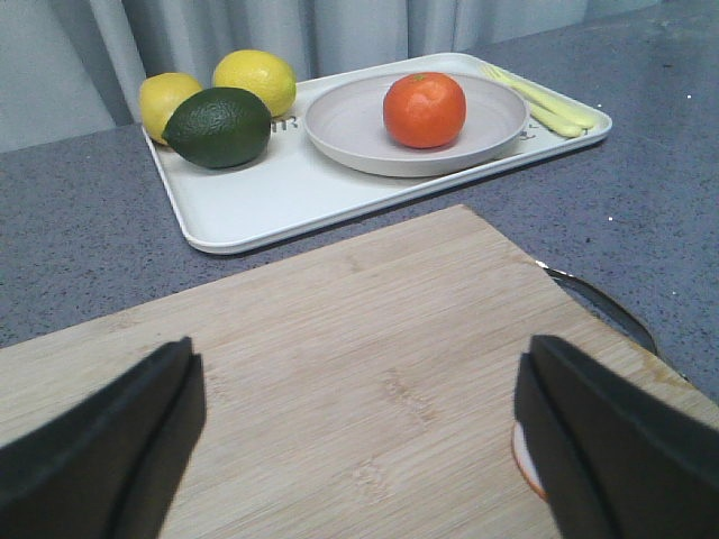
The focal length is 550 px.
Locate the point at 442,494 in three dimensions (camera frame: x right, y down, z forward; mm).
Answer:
(32, 99, 219)

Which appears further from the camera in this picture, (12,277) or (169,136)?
(169,136)

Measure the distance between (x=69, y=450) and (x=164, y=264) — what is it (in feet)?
1.048

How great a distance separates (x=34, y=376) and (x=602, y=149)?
439 millimetres

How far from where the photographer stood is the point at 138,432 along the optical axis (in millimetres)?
84

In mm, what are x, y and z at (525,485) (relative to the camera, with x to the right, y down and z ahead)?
(65, 95, 219)

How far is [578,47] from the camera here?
27.61 inches

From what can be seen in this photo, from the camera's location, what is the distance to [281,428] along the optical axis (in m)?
0.247

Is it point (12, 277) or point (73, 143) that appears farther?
point (73, 143)

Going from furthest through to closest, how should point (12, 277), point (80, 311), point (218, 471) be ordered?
point (12, 277), point (80, 311), point (218, 471)

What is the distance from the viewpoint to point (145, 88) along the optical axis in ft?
1.604

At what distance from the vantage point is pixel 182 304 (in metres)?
0.316

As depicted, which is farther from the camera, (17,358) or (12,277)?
(12,277)

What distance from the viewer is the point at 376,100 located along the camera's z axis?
565 millimetres

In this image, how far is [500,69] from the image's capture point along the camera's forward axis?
0.607 m

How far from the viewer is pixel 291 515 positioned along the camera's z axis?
0.215m

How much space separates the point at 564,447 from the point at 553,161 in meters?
0.401

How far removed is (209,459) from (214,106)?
0.291 meters

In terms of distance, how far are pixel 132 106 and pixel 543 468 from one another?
0.574 metres

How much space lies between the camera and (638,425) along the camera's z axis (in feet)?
0.247

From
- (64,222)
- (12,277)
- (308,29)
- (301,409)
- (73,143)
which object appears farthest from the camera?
(308,29)

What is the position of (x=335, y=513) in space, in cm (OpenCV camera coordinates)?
(-1.0, 10.4, 21.5)

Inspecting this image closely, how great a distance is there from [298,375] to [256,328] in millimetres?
42
